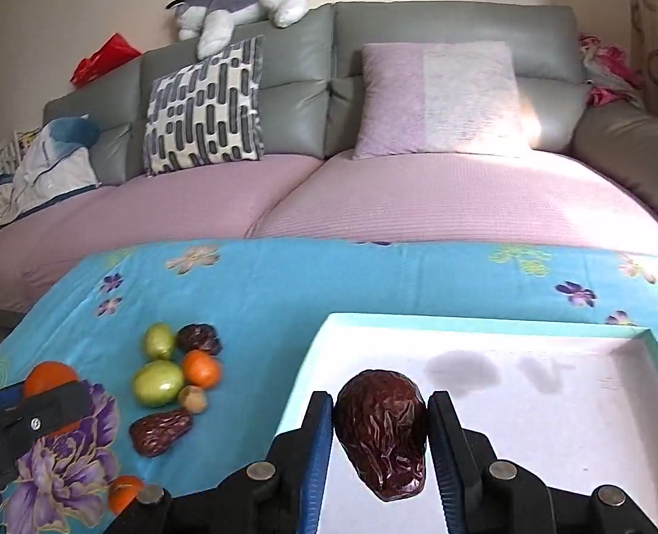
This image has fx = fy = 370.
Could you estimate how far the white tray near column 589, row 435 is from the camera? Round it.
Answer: 19 cm.
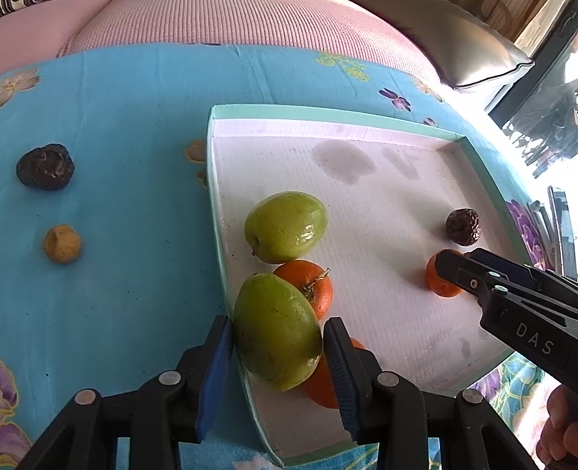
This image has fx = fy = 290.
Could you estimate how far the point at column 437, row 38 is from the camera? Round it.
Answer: 50 cm.
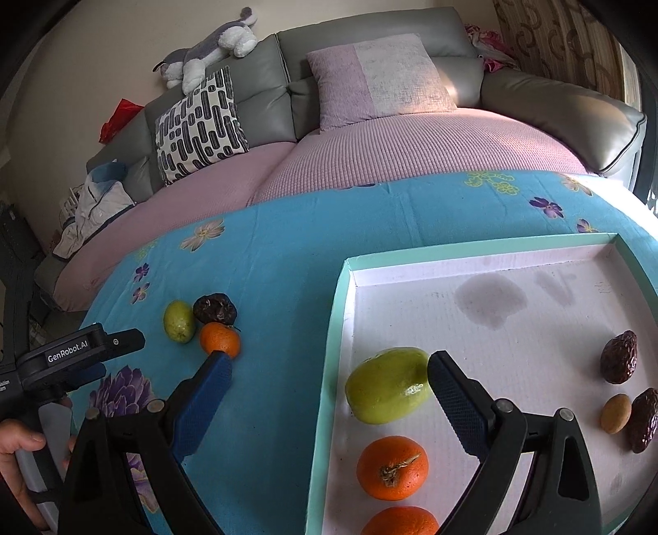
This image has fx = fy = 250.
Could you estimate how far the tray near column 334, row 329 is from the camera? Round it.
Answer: 16 cm.
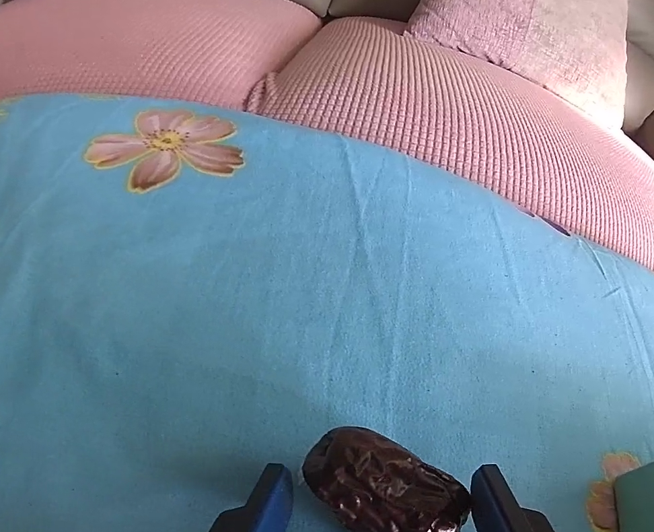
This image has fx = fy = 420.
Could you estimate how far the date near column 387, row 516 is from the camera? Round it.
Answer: 9 cm.
